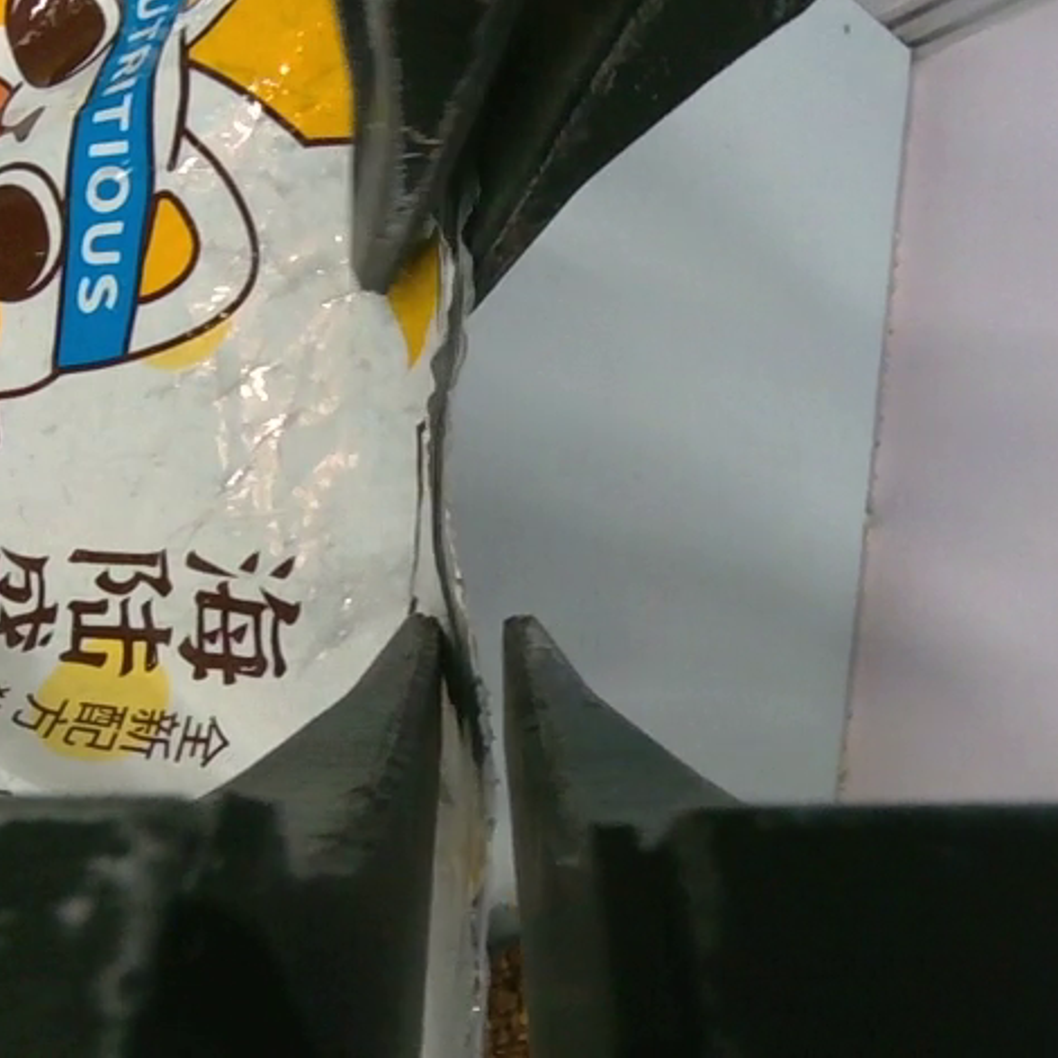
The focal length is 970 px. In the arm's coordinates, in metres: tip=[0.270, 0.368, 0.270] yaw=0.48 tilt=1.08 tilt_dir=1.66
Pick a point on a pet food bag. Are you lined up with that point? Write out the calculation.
Pet food bag: pixel (84, 406)
Spot straight below the gripper: (74, 612)
Gap right in the picture ~ -0.042 m
Gap up in the picture ~ 0.042 m
Picture right, in the arm's axes = (cos(yaw), sin(yaw)) = (cos(0.48), sin(0.48)) = (0.887, 0.462)
Picture up, in the arm's axes = (-sin(yaw), cos(yaw)) = (-0.462, 0.887)
Move = gap right * picture right + gap up * picture up = -0.042 * (0.887, 0.462) + 0.042 * (-0.462, 0.887) = (-0.057, 0.018) m
New position = tip + move = (0.270, 0.368) + (-0.057, 0.018) = (0.213, 0.386) m
Length of the move = sqrt((-0.057)**2 + 0.018**2) = 0.060 m
Lined up (within 0.02 m)? 0.060 >= 0.02, so no
